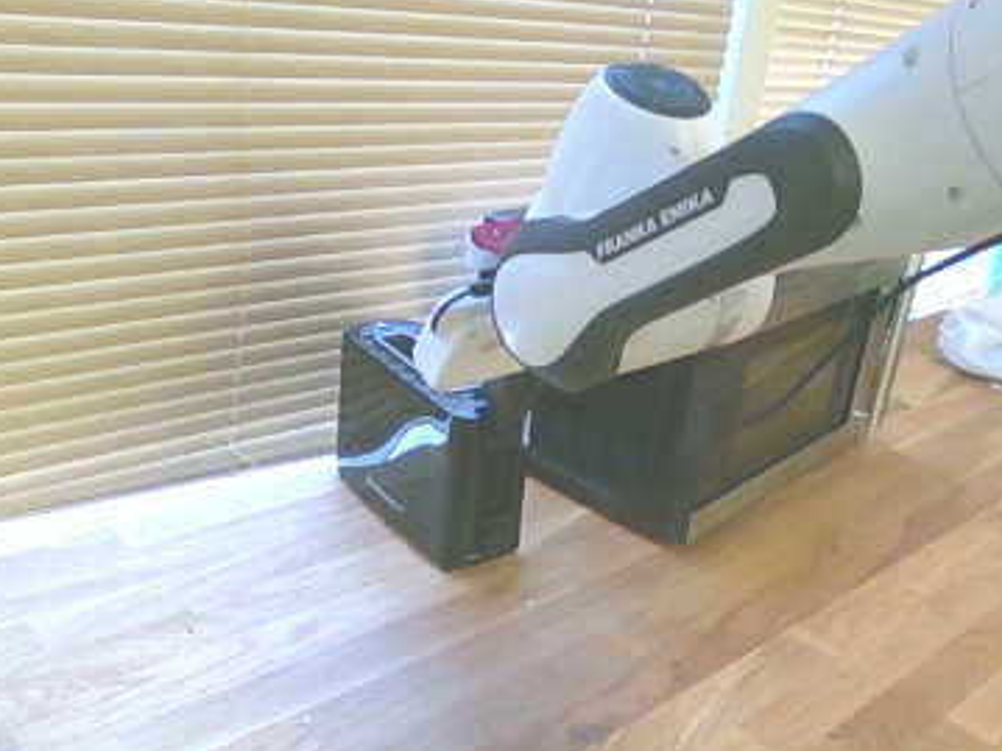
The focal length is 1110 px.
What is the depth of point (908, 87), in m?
0.471
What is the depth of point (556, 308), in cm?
59.5
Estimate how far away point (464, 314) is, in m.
0.743
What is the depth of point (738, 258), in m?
0.516
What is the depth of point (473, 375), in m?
0.790
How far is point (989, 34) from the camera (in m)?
0.442
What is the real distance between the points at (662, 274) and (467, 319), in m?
0.232
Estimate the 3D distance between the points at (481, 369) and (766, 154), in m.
0.352
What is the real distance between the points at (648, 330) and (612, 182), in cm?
11.2
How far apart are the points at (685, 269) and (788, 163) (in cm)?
7.7
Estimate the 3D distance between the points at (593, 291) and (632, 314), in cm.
2.7
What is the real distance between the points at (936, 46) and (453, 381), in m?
0.427
